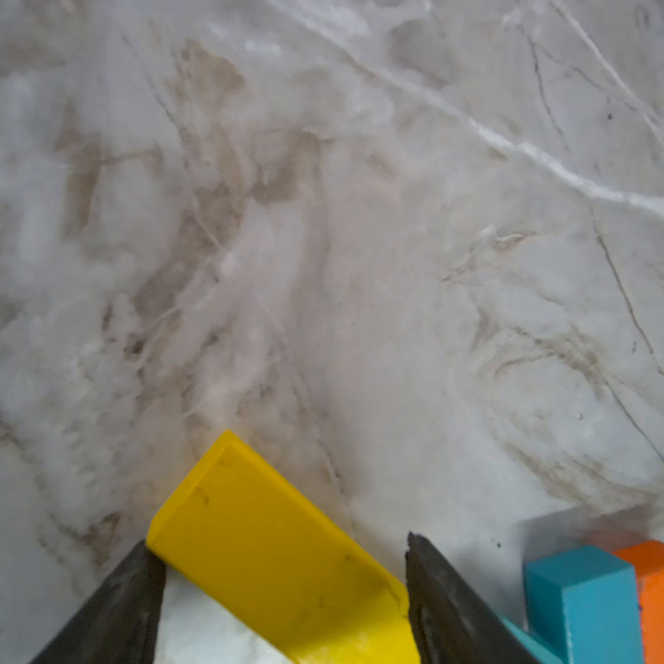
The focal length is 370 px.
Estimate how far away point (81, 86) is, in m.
0.096
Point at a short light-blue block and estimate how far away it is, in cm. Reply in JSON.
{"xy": [584, 614], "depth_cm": 11.5}
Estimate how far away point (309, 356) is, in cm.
10.9
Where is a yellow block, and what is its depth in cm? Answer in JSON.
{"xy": [237, 529], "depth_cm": 8.9}
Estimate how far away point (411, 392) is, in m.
0.117
